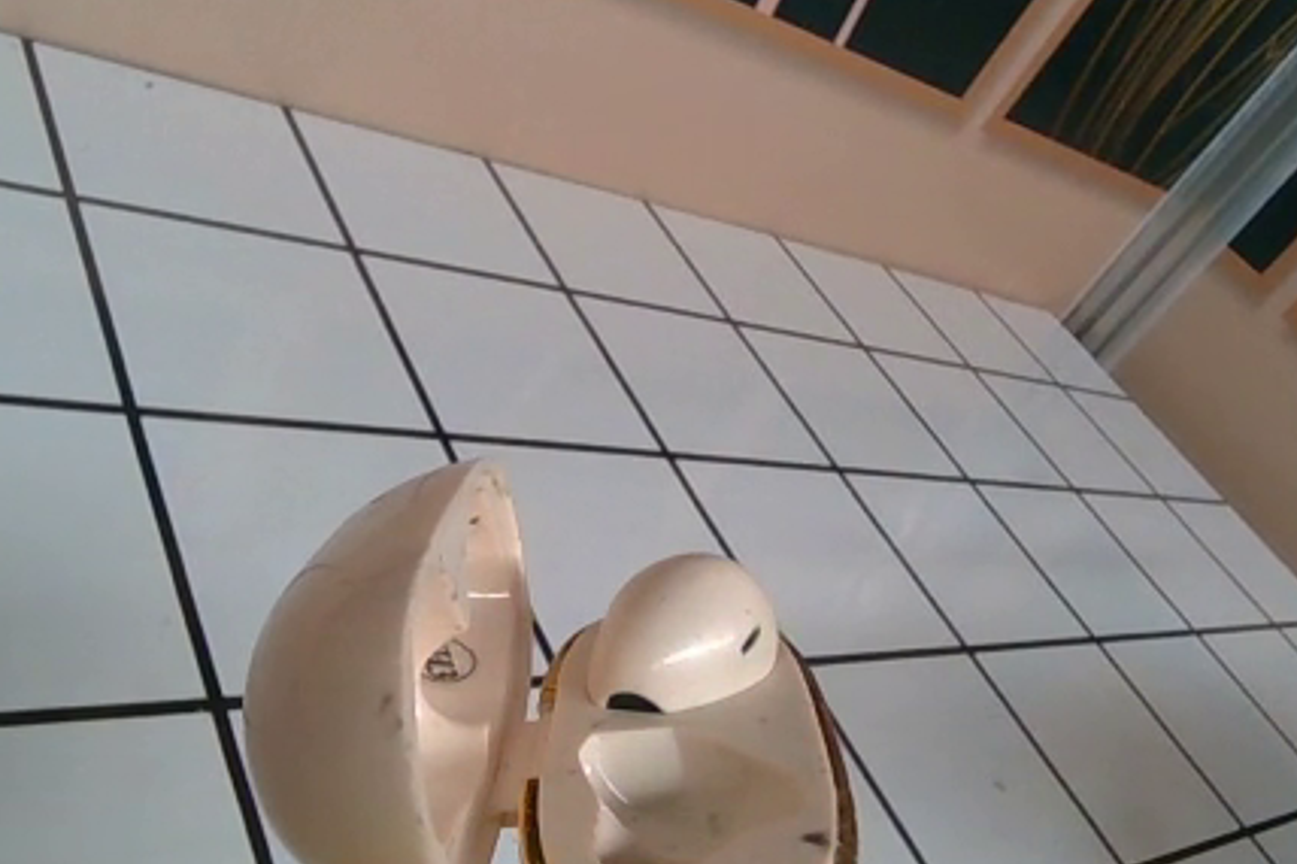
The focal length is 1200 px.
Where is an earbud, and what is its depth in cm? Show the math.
Pixel: (689, 635)
Endpoints: (598, 633), (777, 633)
Size in pixels = 777 - 598 = 179 px
True size ≈ 1.5 cm
Depth = focal length · true size / size in pixels = 1200 · 1.5 / 179 = 10.1 cm
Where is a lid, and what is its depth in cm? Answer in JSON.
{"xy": [392, 656], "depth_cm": 7.0}
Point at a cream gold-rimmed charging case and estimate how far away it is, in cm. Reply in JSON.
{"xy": [674, 798], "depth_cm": 8.7}
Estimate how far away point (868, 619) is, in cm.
45.3
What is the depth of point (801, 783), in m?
0.08
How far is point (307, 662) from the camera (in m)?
0.07
